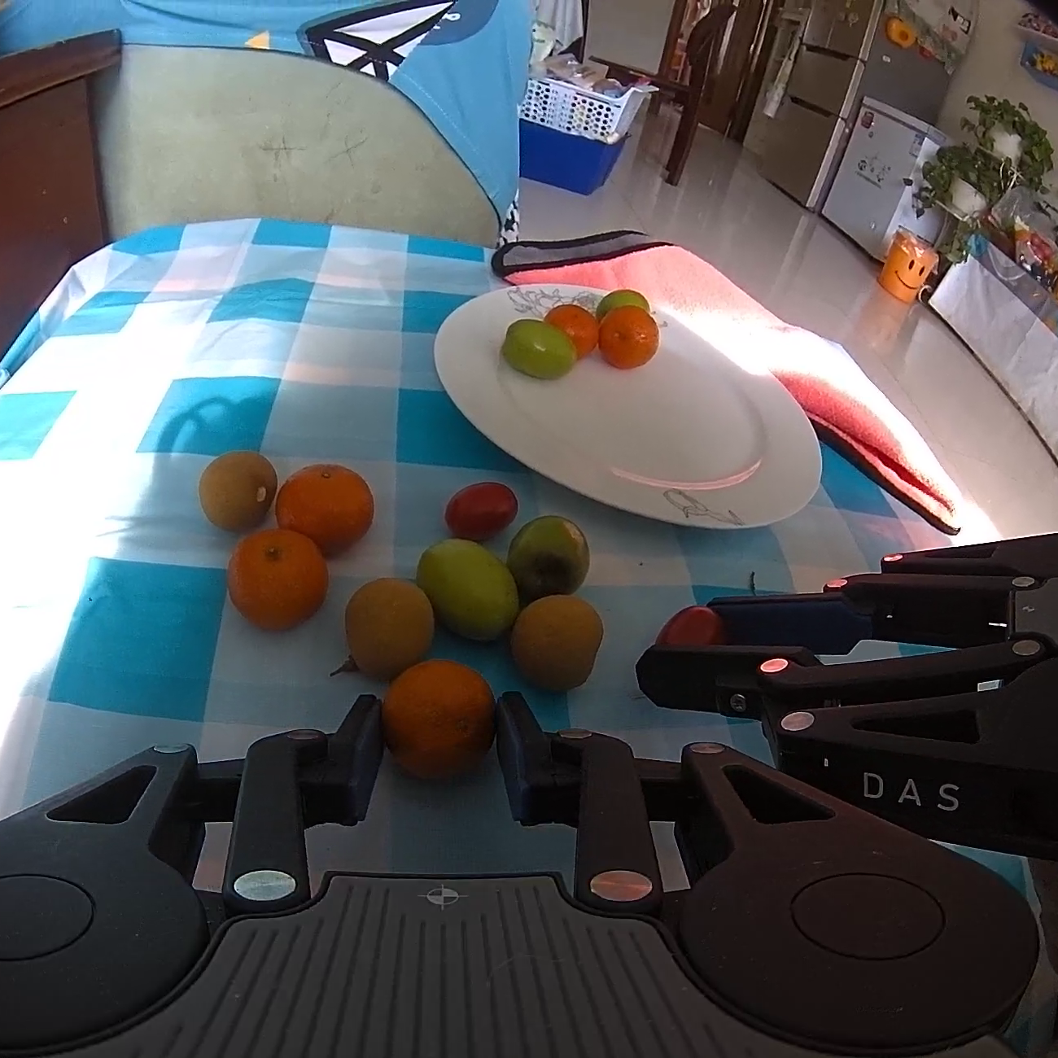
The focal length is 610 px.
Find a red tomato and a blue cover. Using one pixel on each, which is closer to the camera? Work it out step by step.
Red tomato: at (482, 509), depth ~ 21.5 cm
Blue cover: at (459, 56), depth ~ 30.1 cm
Depths: 21.5 < 30.1
Closer: red tomato
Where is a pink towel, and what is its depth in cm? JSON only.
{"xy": [848, 409], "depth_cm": 29.2}
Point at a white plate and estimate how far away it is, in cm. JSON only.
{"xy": [694, 435], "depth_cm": 27.9}
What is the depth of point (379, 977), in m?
0.047
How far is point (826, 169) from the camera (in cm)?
204.7
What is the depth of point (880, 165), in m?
1.706
